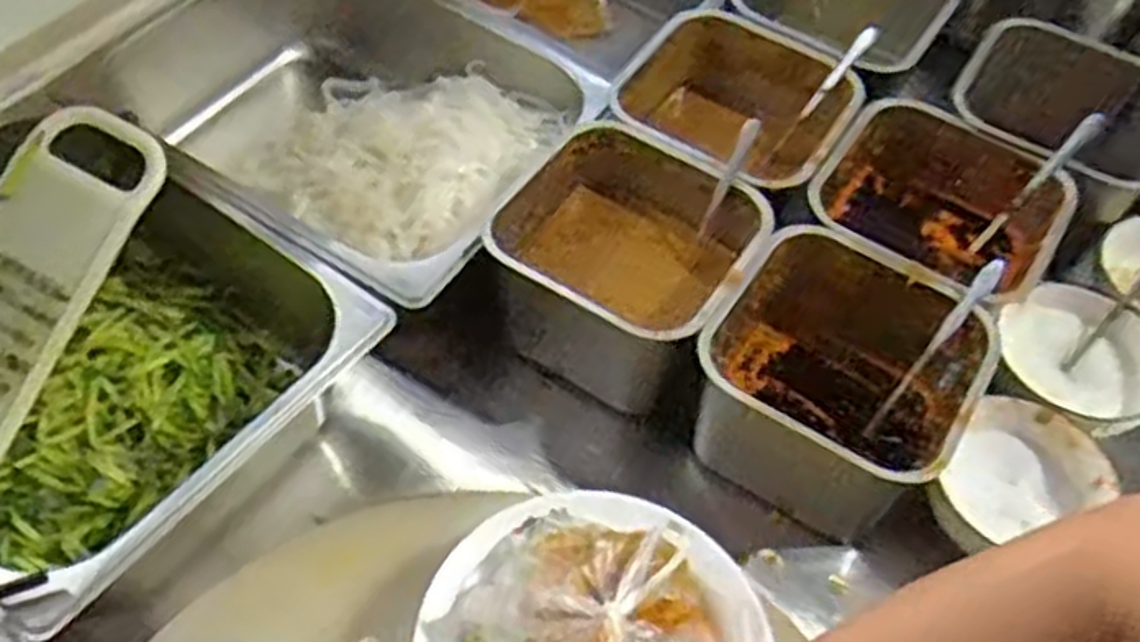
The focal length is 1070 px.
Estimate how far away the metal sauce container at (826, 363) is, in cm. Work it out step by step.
Endpoints: (906, 261), (765, 502)
Physical size: about 18.0 cm
Size in the image = sqrt((906 - 765)^2 + (502 - 261)^2) = 279 px
Depth = focal length * physical size / size in the image = 1070 * 18.0 / 279 = 69.0 cm
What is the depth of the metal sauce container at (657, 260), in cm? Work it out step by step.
Endpoints: (680, 153), (536, 364)
Physical size: about 17.5 cm
Size in the image = sqrt((680 - 536)^2 + (364 - 153)^2) = 255 px
Depth = focal length * physical size / size in the image = 1070 * 17.5 / 255 = 73.4 cm
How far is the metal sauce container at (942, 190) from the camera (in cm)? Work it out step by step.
Endpoints: (831, 150), (1055, 256)
Physical size: about 17.7 cm
Size in the image = sqrt((1055 - 831)^2 + (256 - 150)^2) = 248 px
Depth = focal length * physical size / size in the image = 1070 * 17.7 / 248 = 76.4 cm
